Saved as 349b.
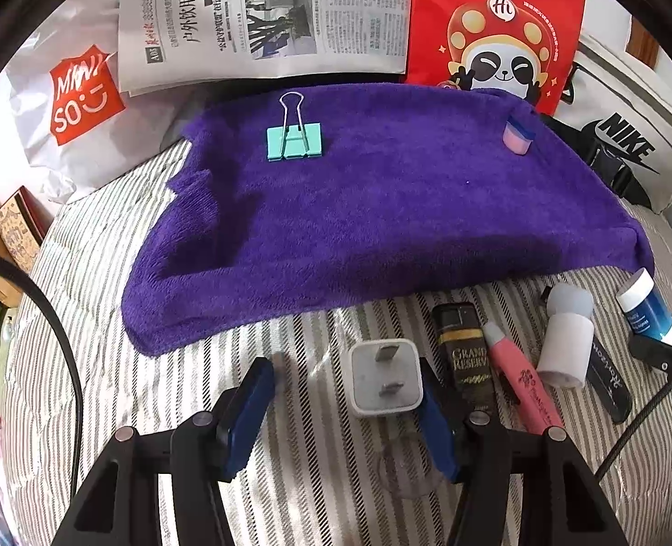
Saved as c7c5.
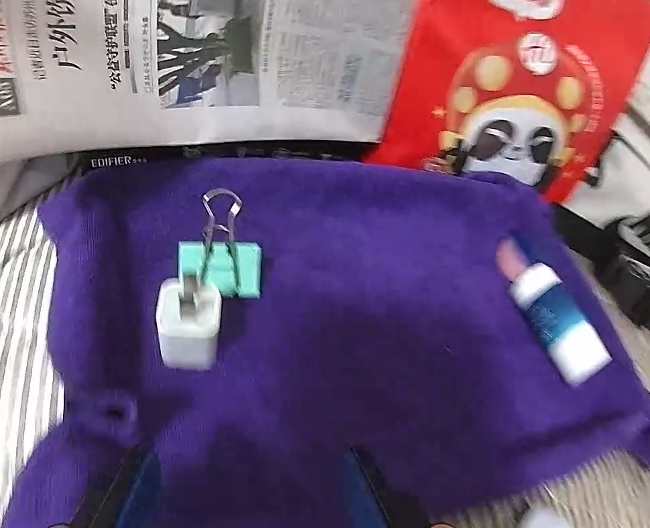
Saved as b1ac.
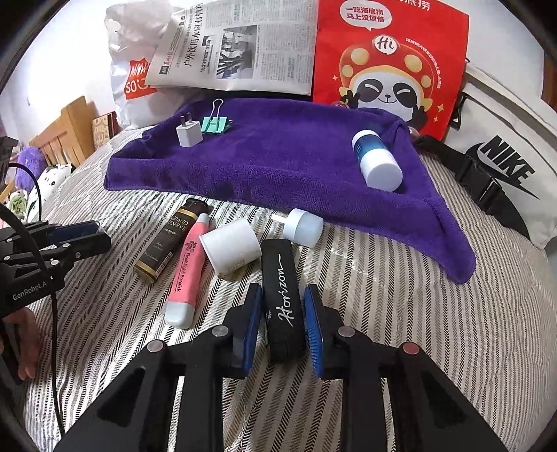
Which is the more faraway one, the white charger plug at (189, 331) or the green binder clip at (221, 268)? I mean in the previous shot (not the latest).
the green binder clip
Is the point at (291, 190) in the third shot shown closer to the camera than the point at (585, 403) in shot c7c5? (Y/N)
Y
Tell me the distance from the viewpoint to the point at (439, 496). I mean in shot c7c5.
16.2 cm
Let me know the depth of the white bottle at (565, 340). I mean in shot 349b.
9.6 cm
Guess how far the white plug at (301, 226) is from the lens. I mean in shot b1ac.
13.6 cm
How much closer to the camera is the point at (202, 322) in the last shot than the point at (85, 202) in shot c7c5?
7.9 cm
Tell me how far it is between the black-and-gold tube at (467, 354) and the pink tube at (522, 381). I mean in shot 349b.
3.2 cm
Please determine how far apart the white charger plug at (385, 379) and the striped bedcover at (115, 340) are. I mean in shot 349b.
15.5 cm
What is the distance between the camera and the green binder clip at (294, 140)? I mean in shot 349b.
19.6 cm
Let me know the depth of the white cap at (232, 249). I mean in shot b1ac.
11.8 cm
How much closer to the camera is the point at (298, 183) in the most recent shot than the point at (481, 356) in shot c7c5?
8.6 cm
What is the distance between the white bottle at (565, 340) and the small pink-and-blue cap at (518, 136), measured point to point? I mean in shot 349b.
20.7 cm
